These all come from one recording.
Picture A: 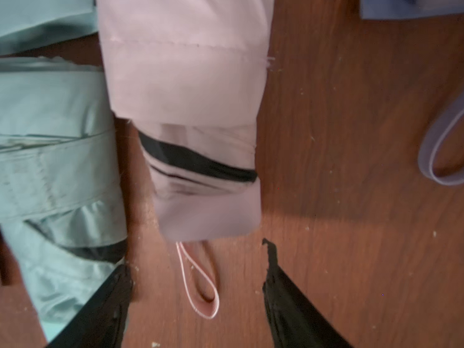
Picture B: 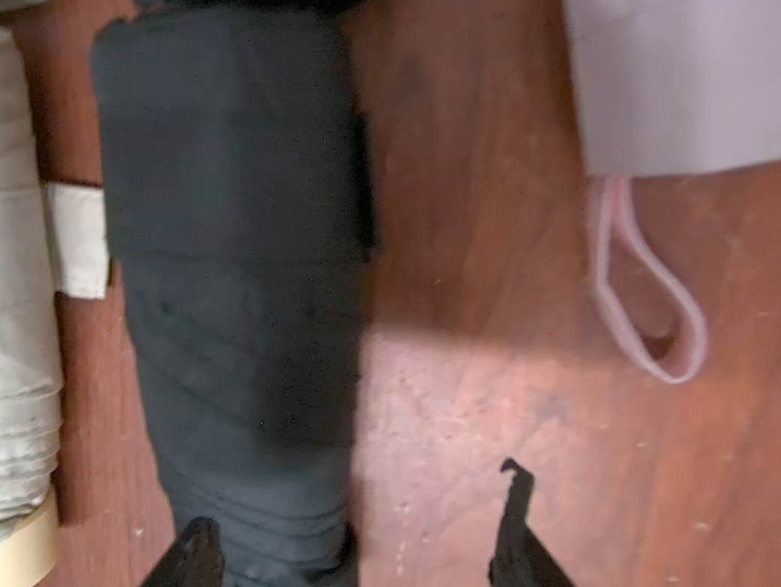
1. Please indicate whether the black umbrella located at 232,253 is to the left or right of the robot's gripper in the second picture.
left
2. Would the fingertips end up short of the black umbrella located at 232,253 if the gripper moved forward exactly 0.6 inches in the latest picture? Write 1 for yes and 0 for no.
1
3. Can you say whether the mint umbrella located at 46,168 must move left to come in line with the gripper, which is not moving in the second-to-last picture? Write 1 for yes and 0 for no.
0
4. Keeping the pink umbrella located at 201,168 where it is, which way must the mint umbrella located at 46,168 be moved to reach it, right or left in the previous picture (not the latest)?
right
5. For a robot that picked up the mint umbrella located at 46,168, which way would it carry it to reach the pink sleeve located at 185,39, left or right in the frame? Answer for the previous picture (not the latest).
right
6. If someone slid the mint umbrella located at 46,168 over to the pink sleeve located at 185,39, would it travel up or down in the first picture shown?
up
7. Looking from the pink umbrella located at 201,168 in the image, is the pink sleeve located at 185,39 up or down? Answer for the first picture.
up
